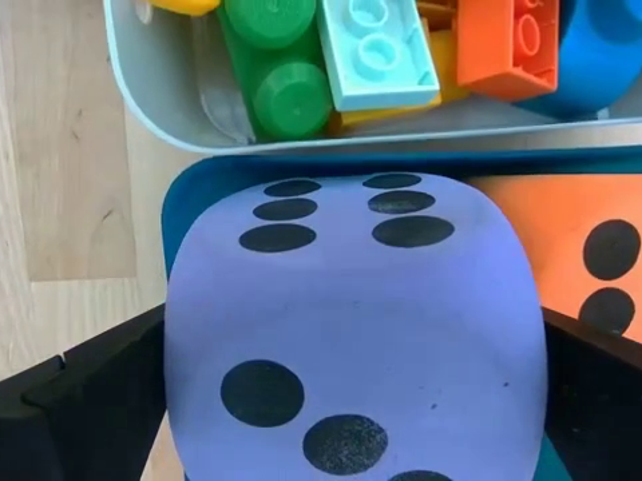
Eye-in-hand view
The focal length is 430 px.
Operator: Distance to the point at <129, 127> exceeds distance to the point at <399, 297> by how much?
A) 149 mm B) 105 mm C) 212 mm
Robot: B
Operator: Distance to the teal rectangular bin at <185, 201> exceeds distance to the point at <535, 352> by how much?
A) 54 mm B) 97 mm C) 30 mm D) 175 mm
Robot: A
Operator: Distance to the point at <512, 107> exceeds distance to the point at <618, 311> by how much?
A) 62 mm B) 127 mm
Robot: A
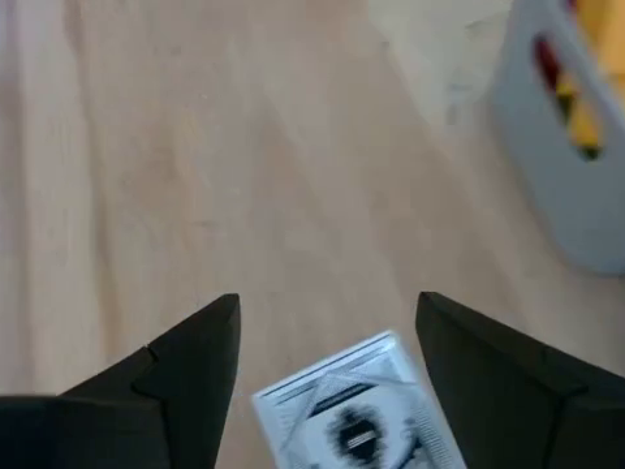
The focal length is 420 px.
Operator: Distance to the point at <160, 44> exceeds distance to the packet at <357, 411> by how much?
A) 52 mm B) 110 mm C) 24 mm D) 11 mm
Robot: B
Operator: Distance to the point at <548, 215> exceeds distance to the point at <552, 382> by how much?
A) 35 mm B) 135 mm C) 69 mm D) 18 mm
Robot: B
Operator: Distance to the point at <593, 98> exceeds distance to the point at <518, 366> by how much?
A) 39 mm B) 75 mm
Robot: B
